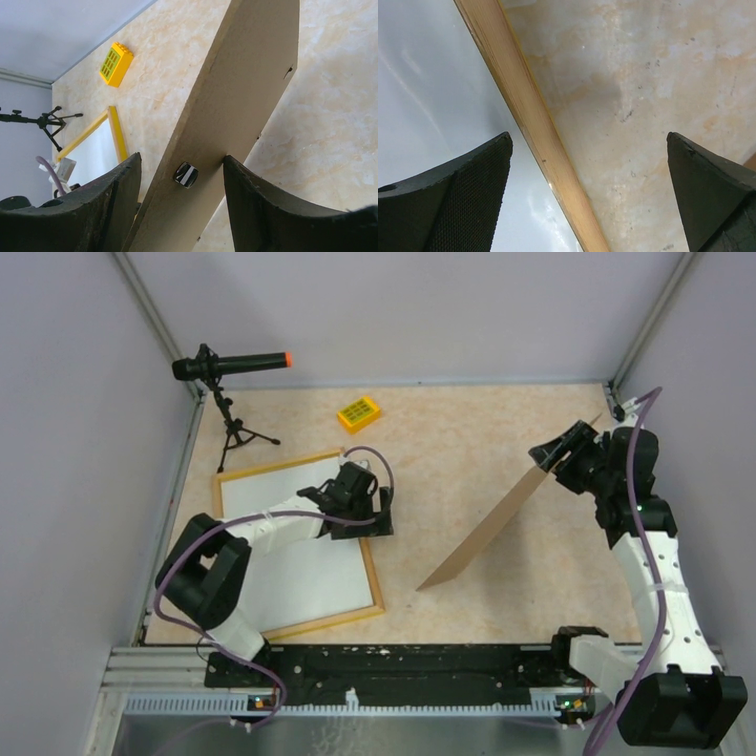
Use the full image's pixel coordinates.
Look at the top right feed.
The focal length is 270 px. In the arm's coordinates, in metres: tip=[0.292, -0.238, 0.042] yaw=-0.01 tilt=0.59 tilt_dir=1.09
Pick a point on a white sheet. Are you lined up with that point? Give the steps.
White sheet: pixel (392, 62)
Spot straight below the gripper: (578, 121)
Error right in the picture ≈ -0.094 m
Error up in the picture ≈ 0.044 m
Picture right, in the arm's axes = (cos(yaw), sin(yaw)) = (cos(-0.01), sin(-0.01)) = (1.000, -0.010)
Picture up, in the arm's axes = (-sin(yaw), cos(yaw)) = (0.010, 1.000)
Move = error right × picture right + error up × picture up = -0.094 × (1.000, -0.010) + 0.044 × (0.010, 1.000) = (-0.094, 0.045) m
New position = tip + move = (0.292, -0.238) + (-0.094, 0.045) = (0.198, -0.193) m
Distance to move = √((-0.094)² + 0.045²) = 0.104 m
Lined up (within 0.02 m)? 0.104 ≥ 0.02, so no
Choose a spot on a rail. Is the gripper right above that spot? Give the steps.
Rail: pixel (516, 99)
Spot straight below the gripper: (578, 121)
Error right in the picture ≈ -0.037 m
Error up in the picture ≈ 0.020 m
Picture right, in the arm's axes = (cos(yaw), sin(yaw)) = (cos(-0.01), sin(-0.01)) = (1.000, -0.010)
Picture up, in the arm's axes = (-sin(yaw), cos(yaw)) = (0.010, 1.000)
Move = error right × picture right + error up × picture up = -0.037 × (1.000, -0.010) + 0.020 × (0.010, 1.000) = (-0.037, 0.020) m
New position = tip + move = (0.292, -0.238) + (-0.037, 0.020) = (0.255, -0.218) m
Distance to move = √((-0.037)² + 0.020²) = 0.042 m
Lined up (within 0.02 m)? 0.042 ≥ 0.02, so no
